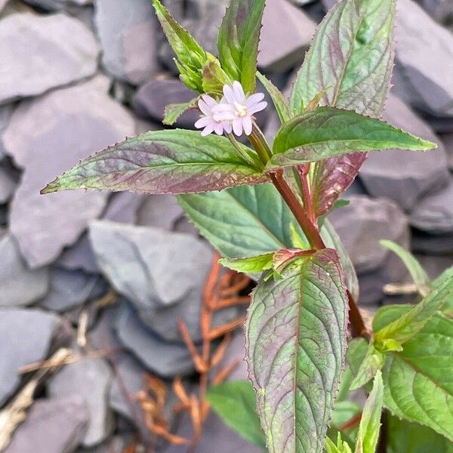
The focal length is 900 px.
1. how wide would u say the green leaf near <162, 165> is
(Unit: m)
0.016 m
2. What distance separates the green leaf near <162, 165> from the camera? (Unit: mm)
228 mm
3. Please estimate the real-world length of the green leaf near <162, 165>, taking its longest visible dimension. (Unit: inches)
2.1 in
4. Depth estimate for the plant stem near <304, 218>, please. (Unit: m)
0.243 m
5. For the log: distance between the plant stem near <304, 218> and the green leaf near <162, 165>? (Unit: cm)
4.2 cm
